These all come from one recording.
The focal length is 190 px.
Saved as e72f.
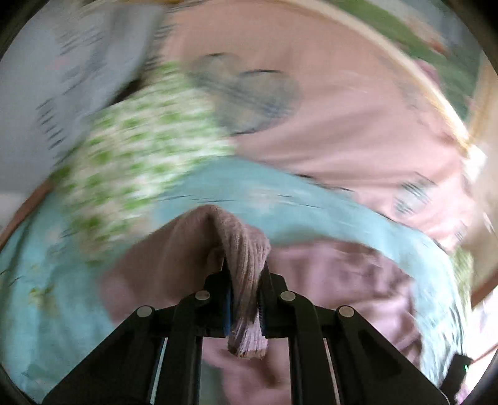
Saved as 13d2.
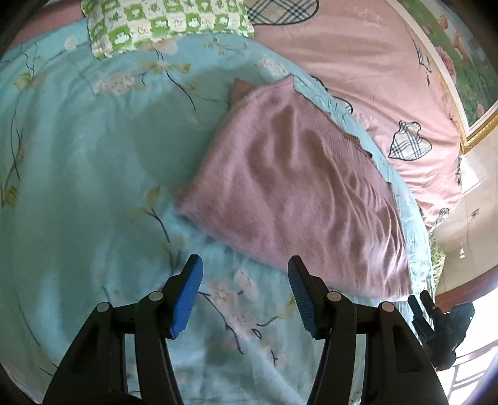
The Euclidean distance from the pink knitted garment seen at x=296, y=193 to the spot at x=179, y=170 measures 11.5 cm.
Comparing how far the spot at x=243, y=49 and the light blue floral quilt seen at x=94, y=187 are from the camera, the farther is the spot at x=243, y=49.
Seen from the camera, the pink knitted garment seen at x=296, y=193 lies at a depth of 19.2 cm.
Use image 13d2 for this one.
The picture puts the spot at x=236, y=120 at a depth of 18.9 cm.
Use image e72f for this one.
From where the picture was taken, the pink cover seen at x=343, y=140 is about 36.6 cm away.
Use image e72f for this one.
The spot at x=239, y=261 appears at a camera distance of 9.3 cm.
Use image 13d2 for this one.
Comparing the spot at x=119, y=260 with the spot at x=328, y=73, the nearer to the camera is the spot at x=119, y=260.
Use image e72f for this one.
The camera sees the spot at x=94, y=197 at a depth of 23.4 cm.
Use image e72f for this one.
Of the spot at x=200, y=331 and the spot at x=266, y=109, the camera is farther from the spot at x=266, y=109.
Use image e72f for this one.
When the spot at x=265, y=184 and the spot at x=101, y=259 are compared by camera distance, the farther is the spot at x=265, y=184.
